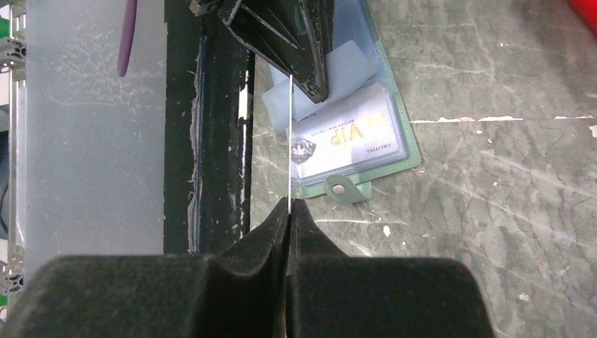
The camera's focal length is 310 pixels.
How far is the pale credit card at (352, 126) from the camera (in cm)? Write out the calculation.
Real size: about 8.6 cm
Edge pixels: (291, 144), (391, 116)
Size in pixels = sqrt((391 - 291)^2 + (144 - 116)^2) = 104 px
Depth = focal length * real size / size in pixels = 310 * 8.6 / 104 = 25.6 cm
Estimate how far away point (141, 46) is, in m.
0.377
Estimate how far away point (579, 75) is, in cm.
18.2
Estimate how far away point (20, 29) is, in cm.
55.1
